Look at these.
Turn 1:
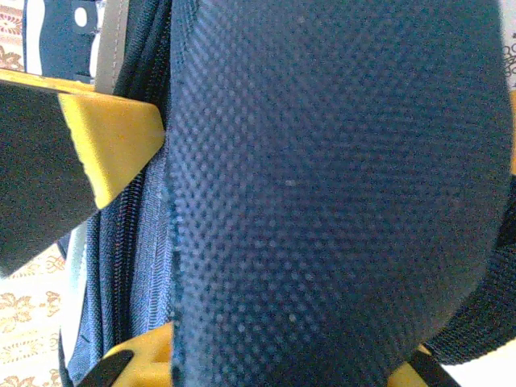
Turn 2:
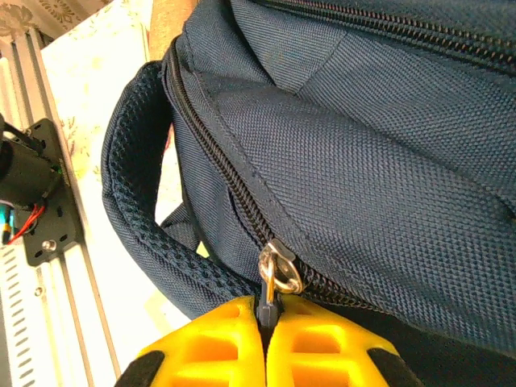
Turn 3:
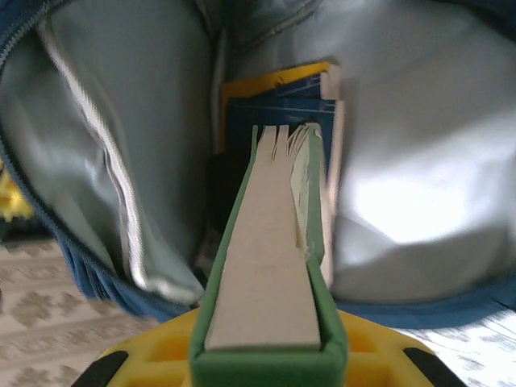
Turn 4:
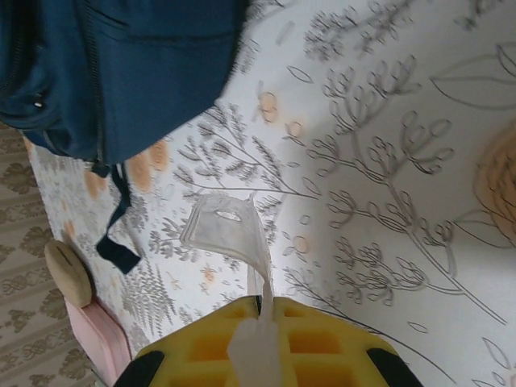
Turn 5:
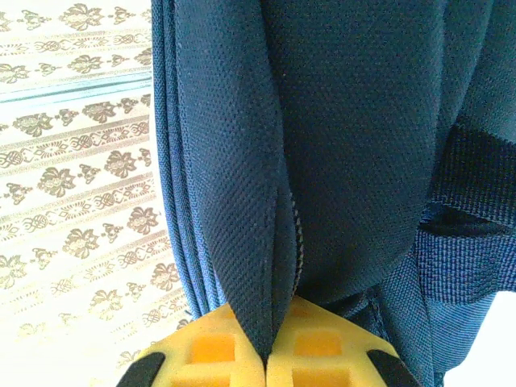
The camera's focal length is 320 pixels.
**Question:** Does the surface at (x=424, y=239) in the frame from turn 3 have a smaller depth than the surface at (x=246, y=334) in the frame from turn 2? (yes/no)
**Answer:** no

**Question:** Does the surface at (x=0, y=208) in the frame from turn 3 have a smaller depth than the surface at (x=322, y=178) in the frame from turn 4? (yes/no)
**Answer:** no

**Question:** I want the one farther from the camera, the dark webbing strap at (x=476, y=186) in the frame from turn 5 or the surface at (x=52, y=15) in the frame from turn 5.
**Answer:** the surface at (x=52, y=15) in the frame from turn 5

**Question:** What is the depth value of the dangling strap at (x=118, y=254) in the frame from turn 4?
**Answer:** about 299mm

